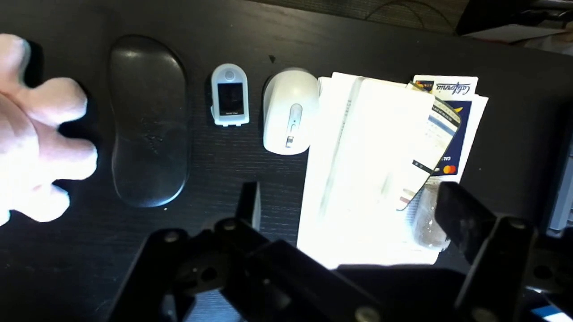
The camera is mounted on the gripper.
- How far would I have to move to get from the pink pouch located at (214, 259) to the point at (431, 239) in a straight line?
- This photo doesn't show any pink pouch.
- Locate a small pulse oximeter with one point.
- (229, 95)
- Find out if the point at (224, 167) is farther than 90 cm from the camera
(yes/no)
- No.
